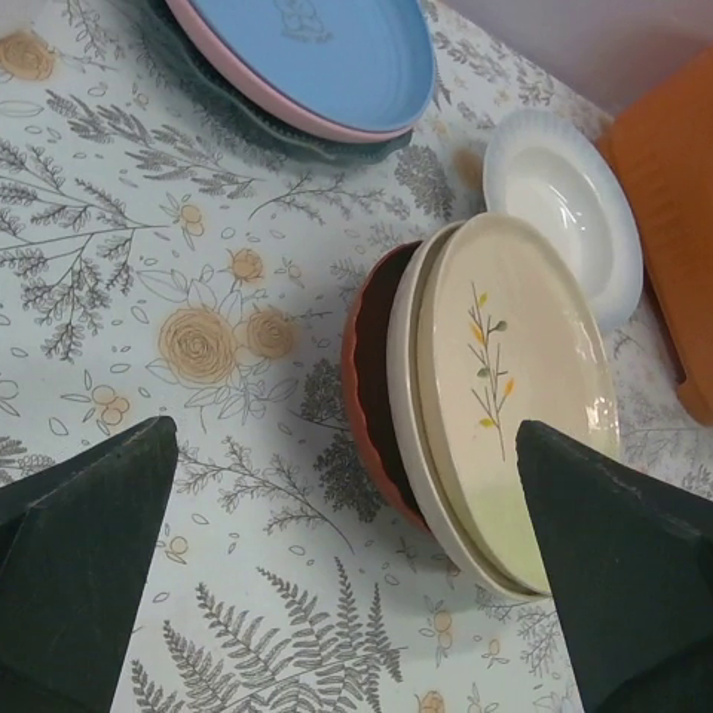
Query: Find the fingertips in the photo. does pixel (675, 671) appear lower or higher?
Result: lower
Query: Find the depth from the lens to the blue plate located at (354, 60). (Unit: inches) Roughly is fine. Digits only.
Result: 15
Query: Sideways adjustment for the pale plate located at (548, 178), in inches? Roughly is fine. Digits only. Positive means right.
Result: +6
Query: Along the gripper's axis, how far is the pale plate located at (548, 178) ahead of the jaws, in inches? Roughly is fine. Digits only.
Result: 13
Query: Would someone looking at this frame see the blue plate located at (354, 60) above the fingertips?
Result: yes
